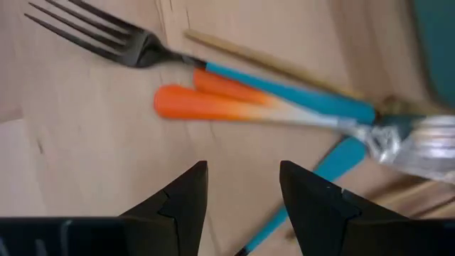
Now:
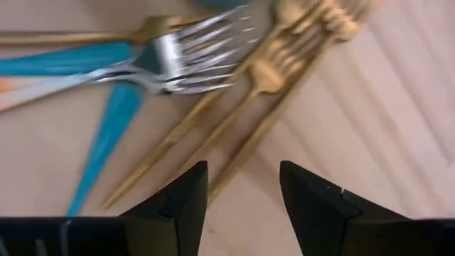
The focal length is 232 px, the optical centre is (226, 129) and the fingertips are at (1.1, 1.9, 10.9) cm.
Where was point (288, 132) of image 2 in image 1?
out of view
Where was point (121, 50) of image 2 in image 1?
[363, 113]
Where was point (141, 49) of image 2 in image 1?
[377, 119]
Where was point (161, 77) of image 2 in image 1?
[380, 148]
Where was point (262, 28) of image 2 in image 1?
out of view
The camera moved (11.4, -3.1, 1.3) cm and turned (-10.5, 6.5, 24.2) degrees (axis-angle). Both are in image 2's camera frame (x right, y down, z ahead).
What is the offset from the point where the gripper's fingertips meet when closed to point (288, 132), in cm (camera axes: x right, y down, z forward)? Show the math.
Same point in image 1: out of view, so can't triangulate
Depth by eye ≈ 15.8 cm
Right of the camera = (x − centre x) × depth ÷ focal length = (288 − 226) × 15.8 ÷ 232 = 4.2 cm
Down from the camera = (y − centre y) × depth ÷ focal length = (132 − 129) × 15.8 ÷ 232 = 0.2 cm
Offset = (right, down, depth) − fingertips = (4.2, 0.2, 15.8) − (1.1, 1.9, 10.9) = (3.1, -1.7, 4.9) cm
Between the fingers? no
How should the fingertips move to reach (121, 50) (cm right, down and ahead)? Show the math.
Same point in image 1: (363, 113)
Lens distortion: small
With the camera's turn undone = (363, 113) rotated by (10.5, -6.5, -24.2) degrees = (309, 23)
Disparity in x = 309 − 121 = 188 px
Pixels from centre = 309 − 226 = 83 px
Depth = (focal length × move right − pixels from centre × move ahead) ÷ disparity = (232 × 11.4 − 83 × 1.3) ÷ 188 = (2644.8 − 107.9) ÷ 188 = 2536.9 ÷ 188 = 13.5 cm
Right of the camera = (x − centre x) × depth ÷ focal length = (121 − 226) × 13.5 ÷ 232 = -6.1 cm
Down from the camera = (y − centre y) × depth ÷ focal length = (50 − 129) × 13.5 ÷ 232 = -4.6 cm
Offset = (right, down, depth) − fingertips = (-6.1, -4.6, 13.5) − (1.1, 1.9, 10.9) = (-7.2, -6.5, 2.6) cm
Between the fingers? no
